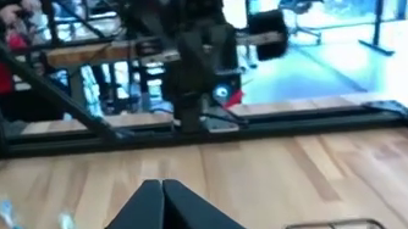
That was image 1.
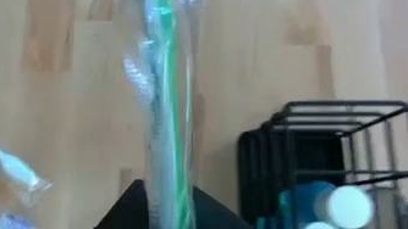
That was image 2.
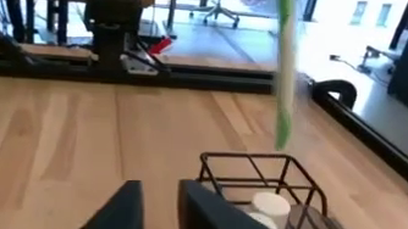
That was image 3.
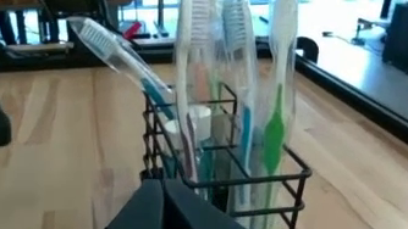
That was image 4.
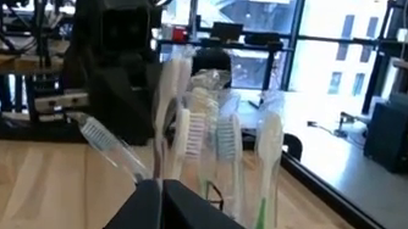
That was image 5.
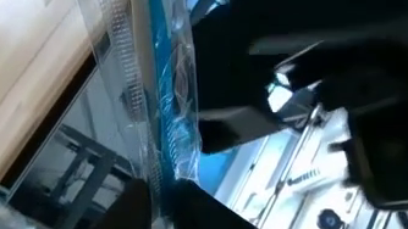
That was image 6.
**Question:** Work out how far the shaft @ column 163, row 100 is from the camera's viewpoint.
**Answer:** 10.1 cm

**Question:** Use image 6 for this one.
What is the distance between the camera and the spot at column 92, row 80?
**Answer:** 59.2 cm

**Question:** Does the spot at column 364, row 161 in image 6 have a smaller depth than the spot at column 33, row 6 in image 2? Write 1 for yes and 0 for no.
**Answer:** 1

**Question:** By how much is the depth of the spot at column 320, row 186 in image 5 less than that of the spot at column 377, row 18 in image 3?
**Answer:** 422.5 cm

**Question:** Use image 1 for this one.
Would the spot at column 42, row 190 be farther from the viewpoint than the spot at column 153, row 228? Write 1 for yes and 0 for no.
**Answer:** 1

